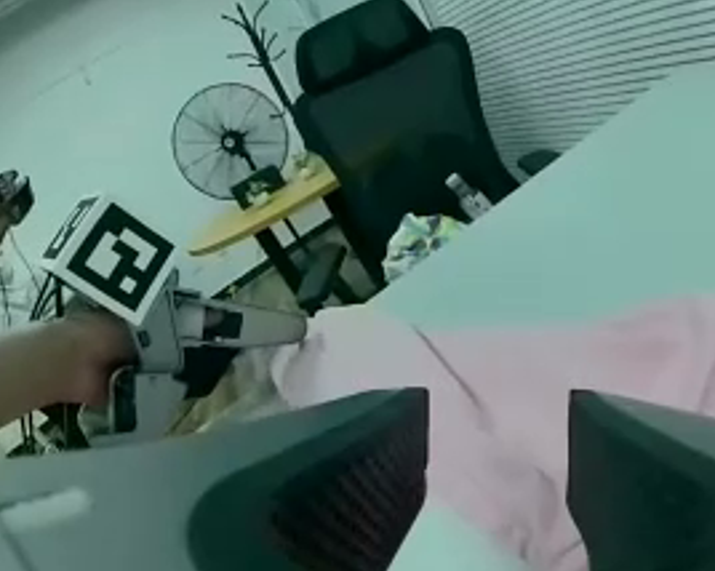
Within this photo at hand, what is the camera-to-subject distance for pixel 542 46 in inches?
30.21

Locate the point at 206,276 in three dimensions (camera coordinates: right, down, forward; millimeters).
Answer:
(-1224, -52, 3438)

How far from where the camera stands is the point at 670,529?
0.188 feet

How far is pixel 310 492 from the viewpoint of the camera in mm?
69

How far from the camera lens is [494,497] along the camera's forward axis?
172mm

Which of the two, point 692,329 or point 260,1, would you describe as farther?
point 260,1

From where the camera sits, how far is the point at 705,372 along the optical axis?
13.3 cm

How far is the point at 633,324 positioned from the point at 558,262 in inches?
3.79

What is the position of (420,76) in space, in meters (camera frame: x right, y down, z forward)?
(0.139, -0.542, 0.961)

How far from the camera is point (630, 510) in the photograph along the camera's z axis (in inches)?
2.77

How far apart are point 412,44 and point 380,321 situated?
87.4 centimetres

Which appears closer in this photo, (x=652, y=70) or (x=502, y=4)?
(x=652, y=70)

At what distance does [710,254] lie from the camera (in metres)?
0.182

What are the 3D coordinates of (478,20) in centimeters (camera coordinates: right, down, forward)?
(28.6, -70.6, 89.6)

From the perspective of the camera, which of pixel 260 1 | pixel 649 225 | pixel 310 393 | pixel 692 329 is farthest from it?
pixel 260 1

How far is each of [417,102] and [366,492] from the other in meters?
1.054

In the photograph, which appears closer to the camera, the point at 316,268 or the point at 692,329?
the point at 692,329

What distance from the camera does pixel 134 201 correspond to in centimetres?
306.8

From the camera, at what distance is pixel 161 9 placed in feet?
8.588

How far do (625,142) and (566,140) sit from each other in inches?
24.34

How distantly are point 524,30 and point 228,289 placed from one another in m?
3.129

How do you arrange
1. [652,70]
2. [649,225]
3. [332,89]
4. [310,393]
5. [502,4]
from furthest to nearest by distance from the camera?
1. [332,89]
2. [502,4]
3. [652,70]
4. [310,393]
5. [649,225]

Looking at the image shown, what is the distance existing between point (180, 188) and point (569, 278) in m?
3.272
